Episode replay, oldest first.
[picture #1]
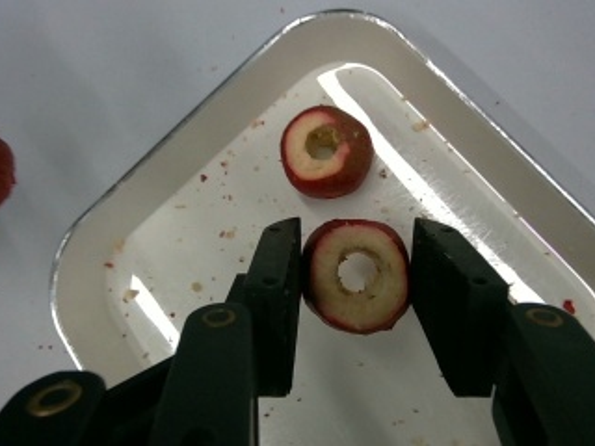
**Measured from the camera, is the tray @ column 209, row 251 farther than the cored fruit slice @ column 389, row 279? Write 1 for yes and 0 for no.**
1

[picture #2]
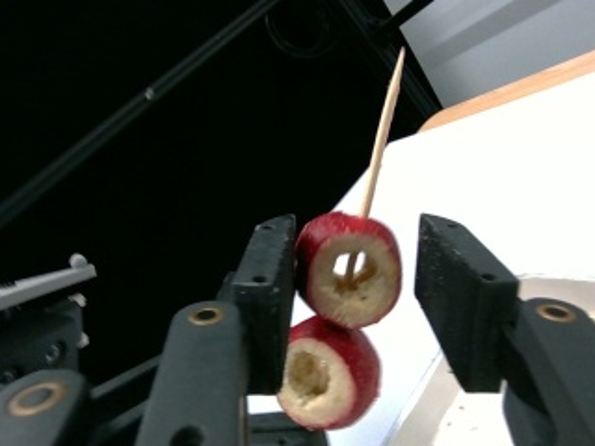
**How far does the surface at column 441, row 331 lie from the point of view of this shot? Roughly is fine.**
Roughly 86 millimeters.

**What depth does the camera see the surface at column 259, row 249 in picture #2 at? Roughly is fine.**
Roughly 88 millimeters.

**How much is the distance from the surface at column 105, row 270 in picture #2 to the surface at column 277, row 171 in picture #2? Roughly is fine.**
Roughly 615 millimeters.

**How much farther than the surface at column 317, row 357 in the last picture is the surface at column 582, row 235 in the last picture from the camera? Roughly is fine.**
Roughly 104 millimeters.

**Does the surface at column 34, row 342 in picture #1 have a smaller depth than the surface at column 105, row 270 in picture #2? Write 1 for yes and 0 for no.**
1

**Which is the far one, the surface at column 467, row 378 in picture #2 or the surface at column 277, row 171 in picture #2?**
The surface at column 277, row 171 in picture #2.

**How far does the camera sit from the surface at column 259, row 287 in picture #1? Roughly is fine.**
Roughly 71 millimeters.

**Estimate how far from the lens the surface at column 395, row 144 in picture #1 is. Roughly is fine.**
Roughly 133 millimeters.

